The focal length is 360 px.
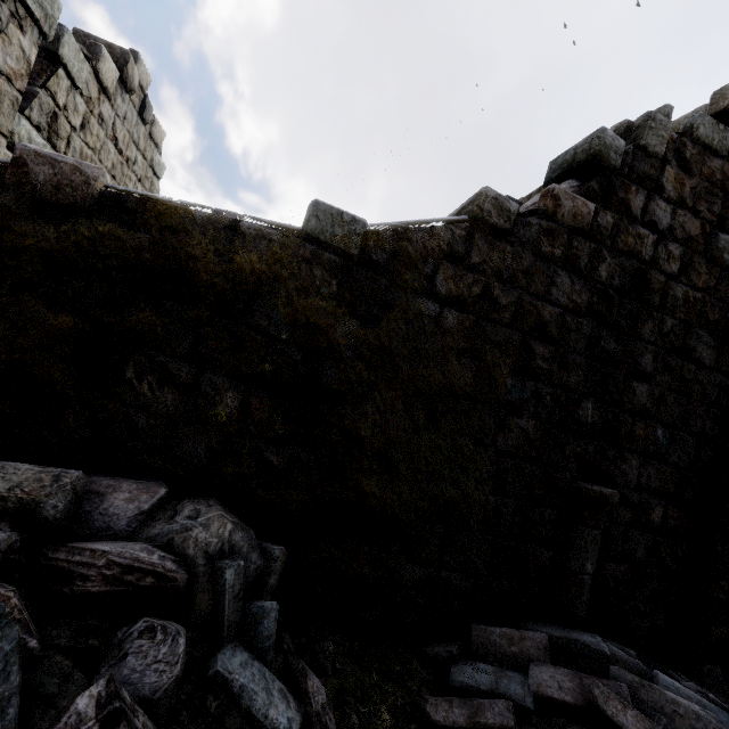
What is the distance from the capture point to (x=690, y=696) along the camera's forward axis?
3199 millimetres

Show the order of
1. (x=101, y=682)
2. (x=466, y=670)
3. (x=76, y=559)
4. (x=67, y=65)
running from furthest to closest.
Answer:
(x=67, y=65)
(x=466, y=670)
(x=76, y=559)
(x=101, y=682)

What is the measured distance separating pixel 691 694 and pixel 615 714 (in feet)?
4.43

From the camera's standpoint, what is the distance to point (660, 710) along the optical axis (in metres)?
2.88

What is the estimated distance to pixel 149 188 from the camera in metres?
7.55

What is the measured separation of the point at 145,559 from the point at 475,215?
3825 millimetres

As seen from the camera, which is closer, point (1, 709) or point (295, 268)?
point (1, 709)

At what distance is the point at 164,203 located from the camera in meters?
2.89

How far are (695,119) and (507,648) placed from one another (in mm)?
6151

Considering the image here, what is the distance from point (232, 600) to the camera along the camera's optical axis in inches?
90.9

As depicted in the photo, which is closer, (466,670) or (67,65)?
(466,670)

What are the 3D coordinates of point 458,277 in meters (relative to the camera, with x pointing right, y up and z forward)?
(0.93, 0.86, 3.61)

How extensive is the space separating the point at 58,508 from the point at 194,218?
87.1 inches

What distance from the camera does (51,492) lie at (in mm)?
2066

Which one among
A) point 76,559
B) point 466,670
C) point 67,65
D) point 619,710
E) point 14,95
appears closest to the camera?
point 76,559

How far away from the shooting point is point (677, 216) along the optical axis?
14.0ft

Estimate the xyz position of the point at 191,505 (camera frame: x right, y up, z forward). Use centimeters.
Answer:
(-128, -104, 270)

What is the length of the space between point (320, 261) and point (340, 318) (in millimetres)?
540

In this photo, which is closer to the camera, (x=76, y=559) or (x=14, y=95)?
(x=76, y=559)

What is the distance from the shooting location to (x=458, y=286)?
11.8 ft

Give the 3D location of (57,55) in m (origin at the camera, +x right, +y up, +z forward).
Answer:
(-3.47, 3.50, 4.12)

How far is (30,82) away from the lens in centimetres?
405

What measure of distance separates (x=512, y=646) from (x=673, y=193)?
5167 mm
